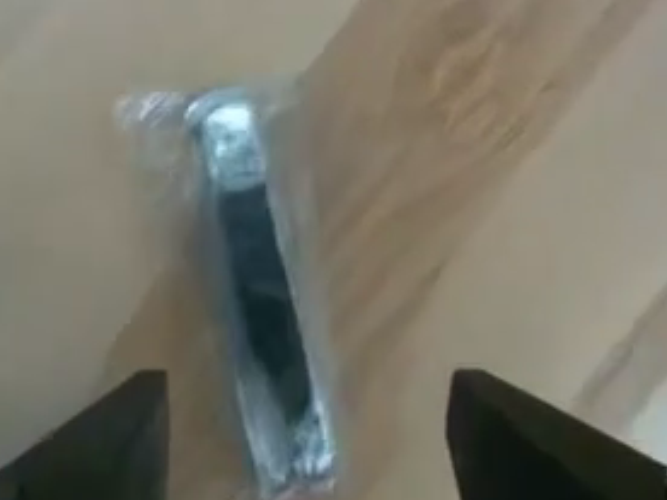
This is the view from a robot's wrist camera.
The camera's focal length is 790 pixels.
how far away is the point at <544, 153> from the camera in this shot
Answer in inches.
6.4 inches.
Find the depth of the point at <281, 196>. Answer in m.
0.150 metres.
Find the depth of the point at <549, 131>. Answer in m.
0.162 metres.
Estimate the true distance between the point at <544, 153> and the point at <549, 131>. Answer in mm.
4 millimetres.
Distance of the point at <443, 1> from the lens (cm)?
15.1 centimetres.
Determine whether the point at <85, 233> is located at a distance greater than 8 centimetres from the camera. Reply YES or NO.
YES.
